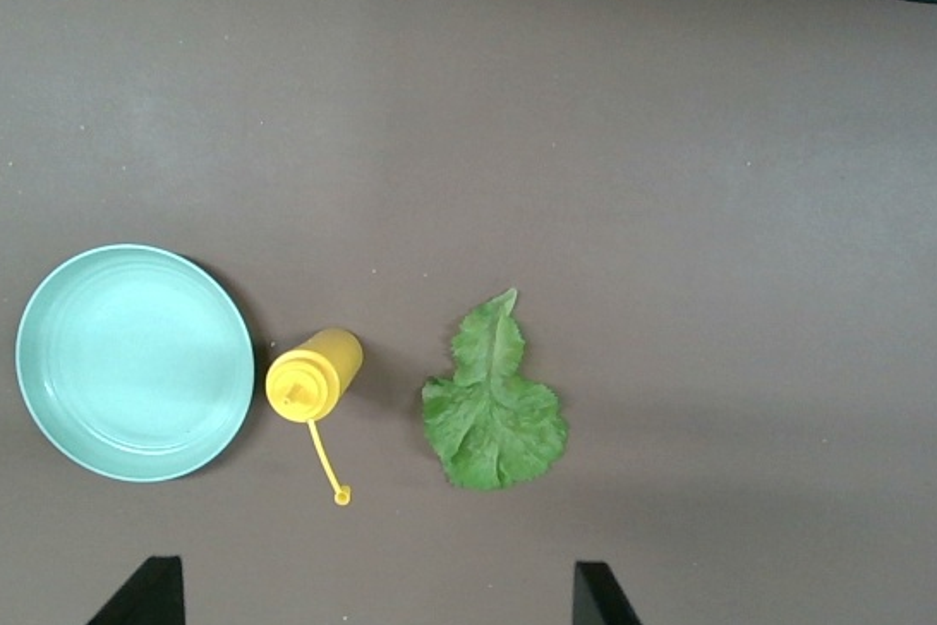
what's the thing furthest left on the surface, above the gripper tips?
a round turquoise plate
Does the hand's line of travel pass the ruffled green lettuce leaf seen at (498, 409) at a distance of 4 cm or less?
No.
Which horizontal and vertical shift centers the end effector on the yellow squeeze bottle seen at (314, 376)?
Left: 5.7 cm, up: 0.4 cm.
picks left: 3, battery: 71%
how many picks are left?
There are 3 picks left.
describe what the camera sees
A turquoise plate, a yellow squeeze bottle and a green leaf sit in a row on a plain grey-brown surface, with two dark gripper tips at the bottom edge.
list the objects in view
plate, squeeze bottle, green leaf, gripper tips
